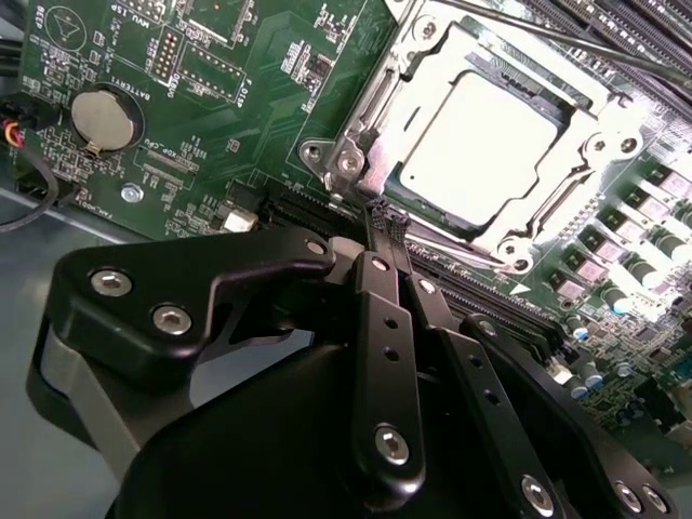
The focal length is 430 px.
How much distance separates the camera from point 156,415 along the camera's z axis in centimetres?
6.6

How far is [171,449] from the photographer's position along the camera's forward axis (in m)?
0.057

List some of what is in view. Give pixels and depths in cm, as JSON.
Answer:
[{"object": "round coin battery", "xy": [105, 117], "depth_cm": 13.8}]

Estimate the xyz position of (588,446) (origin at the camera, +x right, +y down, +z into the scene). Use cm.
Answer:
(4.9, 3.8, 8.6)

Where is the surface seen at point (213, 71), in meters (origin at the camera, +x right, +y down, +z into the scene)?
(-0.042, -0.059, 0.137)

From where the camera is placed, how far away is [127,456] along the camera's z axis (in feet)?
0.206

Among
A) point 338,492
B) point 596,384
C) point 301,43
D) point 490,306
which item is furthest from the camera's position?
point 596,384

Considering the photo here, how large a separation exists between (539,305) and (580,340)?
0.095 feet

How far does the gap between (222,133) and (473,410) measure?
4.65 inches

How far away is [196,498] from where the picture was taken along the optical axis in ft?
0.175

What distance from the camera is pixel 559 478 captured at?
88 millimetres

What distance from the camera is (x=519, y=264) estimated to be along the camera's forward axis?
0.174 metres

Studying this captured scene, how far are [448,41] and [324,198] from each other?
0.216 feet

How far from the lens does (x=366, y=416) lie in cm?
6.7

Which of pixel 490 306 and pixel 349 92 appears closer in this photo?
pixel 349 92

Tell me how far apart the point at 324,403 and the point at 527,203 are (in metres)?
0.112

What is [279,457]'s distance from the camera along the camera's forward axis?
0.208 feet

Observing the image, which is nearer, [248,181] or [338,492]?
[338,492]
